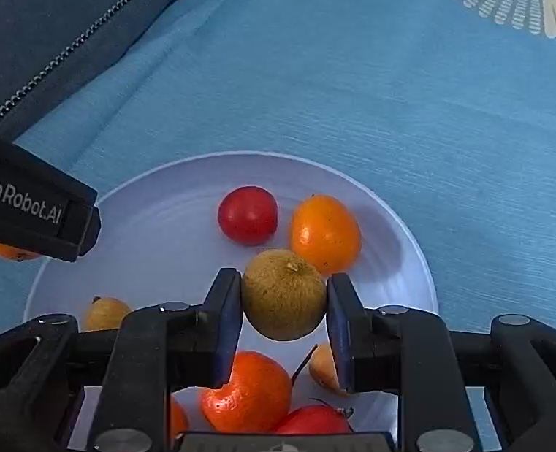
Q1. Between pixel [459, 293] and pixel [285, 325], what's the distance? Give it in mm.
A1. ~158mm

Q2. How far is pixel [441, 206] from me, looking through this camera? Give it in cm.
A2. Roughly 29.6cm from the viewpoint.

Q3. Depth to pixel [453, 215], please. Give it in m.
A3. Approximately 0.291m.

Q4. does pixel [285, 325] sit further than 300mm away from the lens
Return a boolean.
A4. False

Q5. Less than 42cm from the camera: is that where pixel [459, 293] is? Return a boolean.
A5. True

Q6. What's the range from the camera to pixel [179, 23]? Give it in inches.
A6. Roughly 16.1in from the viewpoint.

